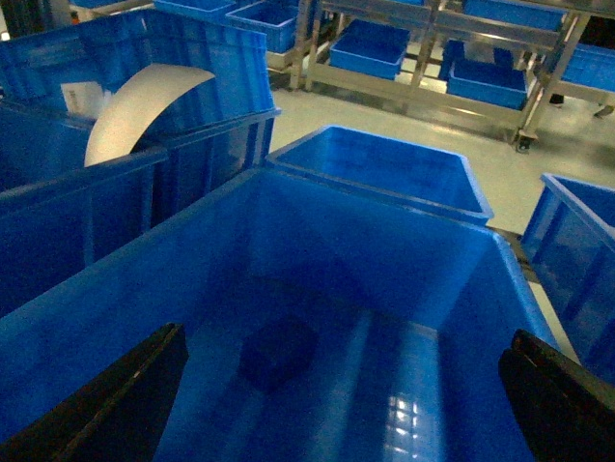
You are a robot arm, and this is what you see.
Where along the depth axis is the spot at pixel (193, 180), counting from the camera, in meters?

0.634 meters or so.

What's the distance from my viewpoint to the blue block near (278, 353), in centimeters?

37.6 centimeters.

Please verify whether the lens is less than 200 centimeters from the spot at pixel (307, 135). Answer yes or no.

yes

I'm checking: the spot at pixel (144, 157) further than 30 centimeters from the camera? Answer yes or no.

yes

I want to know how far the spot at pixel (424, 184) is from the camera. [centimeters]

Its depth is about 87.3 centimeters.

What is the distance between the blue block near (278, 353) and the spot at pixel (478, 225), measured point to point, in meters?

Close to 0.288 meters.

